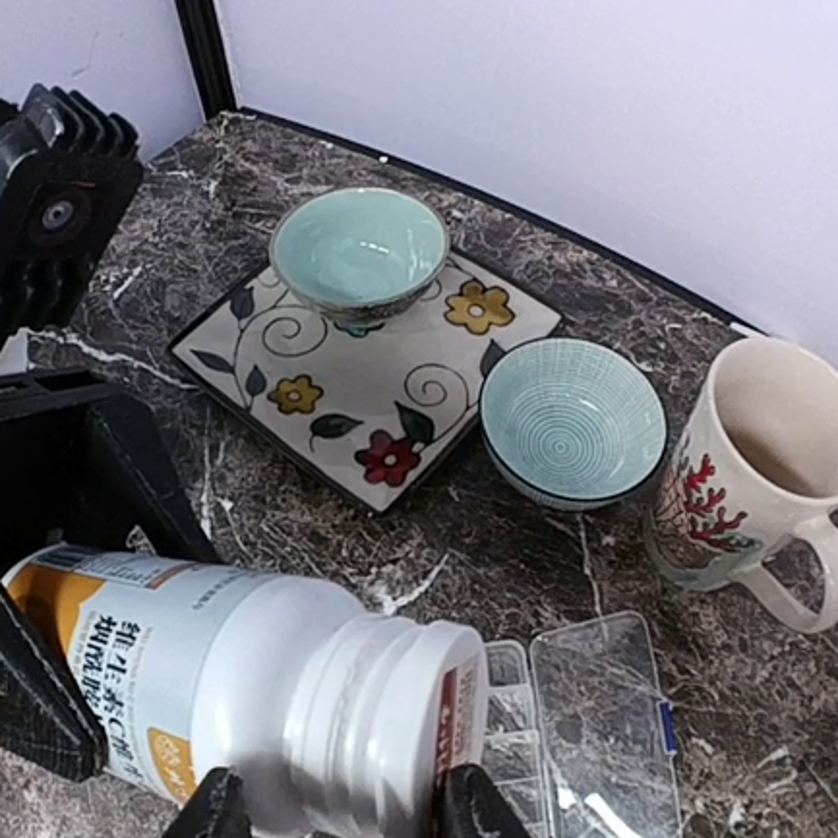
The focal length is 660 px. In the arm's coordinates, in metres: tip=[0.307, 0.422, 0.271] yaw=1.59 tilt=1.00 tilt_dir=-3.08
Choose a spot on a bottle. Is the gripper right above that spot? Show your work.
Bottle: at (341, 709)
Going straight down, the gripper lands at: (343, 794)
Offset right in the picture ≈ 0.000 m
Offset up in the picture ≈ 0.013 m
Picture right, in the arm's axes = (cos(yaw), sin(yaw)) = (cos(1.59), sin(1.59)) = (-0.019, 1.000)
Picture up, in the arm's axes = (-sin(yaw), cos(yaw)) = (-1.000, -0.019)
Move = offset right · picture right + offset up · picture up = 0.000 · (-0.019, 1.000) + 0.013 · (-1.000, -0.019) = (-0.013, 0.000) m
Goal = tip + move = (0.307, 0.422) + (-0.013, 0.000) = (0.294, 0.422) m
Distance to move = √((-0.013)² + 0.000²) = 0.013 m
Lined up (within 0.02 m)? 0.013 < 0.02, so yes
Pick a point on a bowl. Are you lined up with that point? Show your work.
Bowl: at (357, 254)
Going straight down, the gripper lands at: (343, 794)
Offset right in the picture ≈ -0.004 m
Offset up in the picture ≈ 0.359 m
Picture right, in the arm's axes = (cos(yaw), sin(yaw)) = (cos(1.59), sin(1.59)) = (-0.019, 1.000)
Picture up, in the arm's axes = (-sin(yaw), cos(yaw)) = (-1.000, -0.019)
Move = offset right · picture right + offset up · picture up = -0.004 · (-0.019, 1.000) + 0.359 · (-1.000, -0.019) = (-0.359, -0.011) m
Goal = tip + move = (0.307, 0.422) + (-0.359, -0.011) = (-0.052, 0.411) m
Distance to move = √((-0.359)² + (-0.011)²) = 0.359 m
Lined up (within 0.02 m)? 0.359 ≥ 0.02, so no
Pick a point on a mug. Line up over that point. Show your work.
Mug: at (775, 446)
Going straight down, the gripper lands at: (343, 794)
Offset right in the picture ≈ 0.224 m
Offset up in the picture ≈ 0.162 m
Picture right, in the arm's axes = (cos(yaw), sin(yaw)) = (cos(1.59), sin(1.59)) = (-0.019, 1.000)
Picture up, in the arm's axes = (-sin(yaw), cos(yaw)) = (-1.000, -0.019)
Move = offset right · picture right + offset up · picture up = 0.224 · (-0.019, 1.000) + 0.162 · (-1.000, -0.019) = (-0.166, 0.221) m
Goal = tip + move = (0.307, 0.422) + (-0.166, 0.221) = (0.141, 0.643) m
Distance to move = √((-0.166)² + 0.221²) = 0.276 m
Lined up to begin with (within 0.02 m)? 0.276 ≥ 0.02, so no
